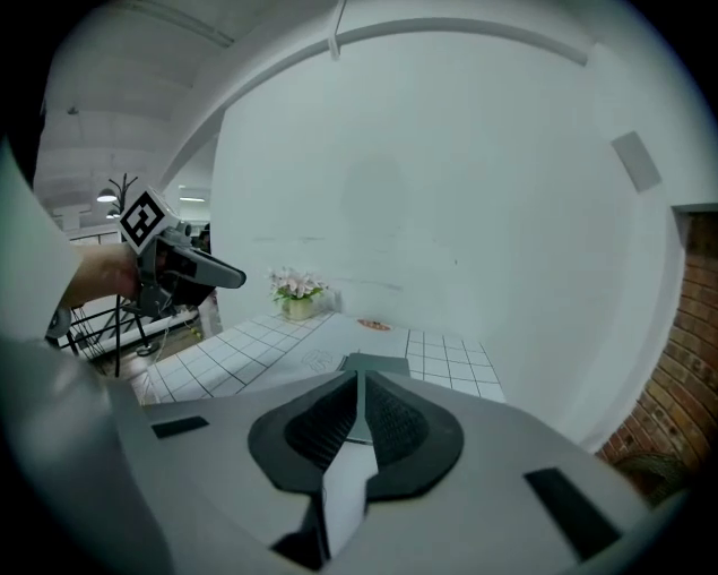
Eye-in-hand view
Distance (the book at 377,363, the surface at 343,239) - 46.1 cm
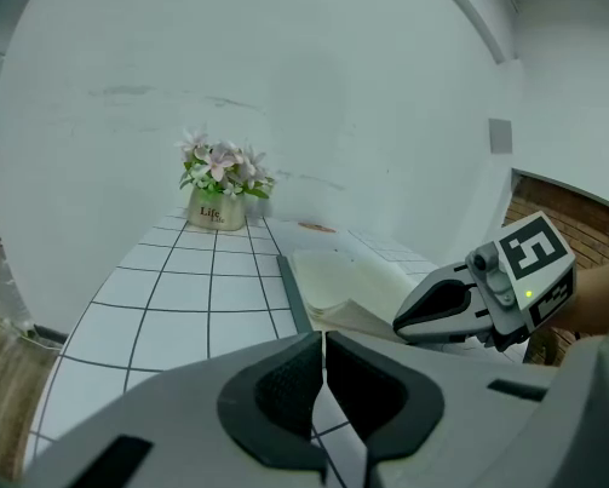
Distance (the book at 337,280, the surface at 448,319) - 18.9 cm
